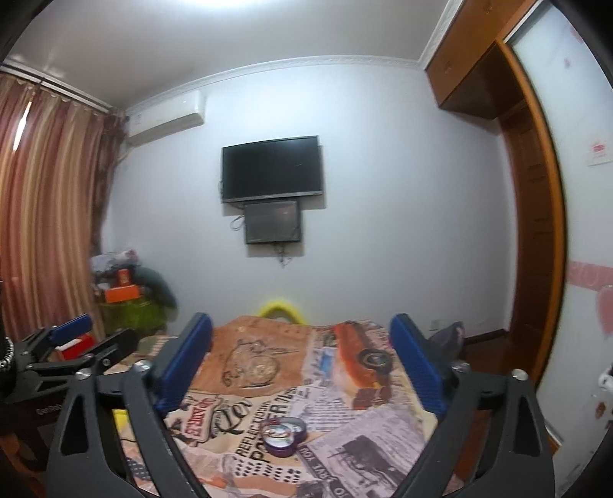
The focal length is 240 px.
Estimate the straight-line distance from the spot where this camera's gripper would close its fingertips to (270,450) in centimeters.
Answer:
40.6

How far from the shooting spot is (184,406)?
1.512ft

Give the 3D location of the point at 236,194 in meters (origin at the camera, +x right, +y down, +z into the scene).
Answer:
(-0.446, -0.420, 1.628)

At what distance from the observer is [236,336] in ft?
2.903

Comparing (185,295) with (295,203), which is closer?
(295,203)

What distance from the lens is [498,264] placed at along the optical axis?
151.7 centimetres

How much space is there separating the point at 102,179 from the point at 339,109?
2.239 meters

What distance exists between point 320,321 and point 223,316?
2.497 ft

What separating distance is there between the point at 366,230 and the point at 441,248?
62.5 cm

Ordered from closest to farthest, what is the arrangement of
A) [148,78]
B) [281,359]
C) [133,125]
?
1. [281,359]
2. [148,78]
3. [133,125]

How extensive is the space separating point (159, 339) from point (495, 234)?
262.2cm

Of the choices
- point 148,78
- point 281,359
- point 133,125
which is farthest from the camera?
point 133,125

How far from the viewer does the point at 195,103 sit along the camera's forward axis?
5.099 ft

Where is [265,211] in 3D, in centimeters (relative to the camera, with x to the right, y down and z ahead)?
(-23.1, -28.8, 161.1)

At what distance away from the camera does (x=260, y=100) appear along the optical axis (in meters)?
1.633

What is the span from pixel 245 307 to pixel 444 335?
151.3 cm

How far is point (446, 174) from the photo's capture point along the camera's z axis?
1.525 meters

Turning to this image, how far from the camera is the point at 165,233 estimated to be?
1785 millimetres

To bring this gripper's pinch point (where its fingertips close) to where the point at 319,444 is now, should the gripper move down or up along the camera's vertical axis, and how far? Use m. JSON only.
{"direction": "down", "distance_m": 0.348}

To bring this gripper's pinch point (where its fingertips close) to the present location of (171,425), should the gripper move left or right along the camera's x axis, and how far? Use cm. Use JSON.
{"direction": "left", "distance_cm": 29.7}

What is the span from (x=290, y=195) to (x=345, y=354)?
3.627 feet

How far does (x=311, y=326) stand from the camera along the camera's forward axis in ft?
3.611

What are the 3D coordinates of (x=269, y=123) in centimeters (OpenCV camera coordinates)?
(-23.0, -101.4, 164.0)

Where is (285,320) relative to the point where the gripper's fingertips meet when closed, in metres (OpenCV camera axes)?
(-0.100, 0.459, 1.566)

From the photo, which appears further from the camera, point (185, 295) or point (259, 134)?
point (185, 295)

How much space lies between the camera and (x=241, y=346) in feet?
2.772
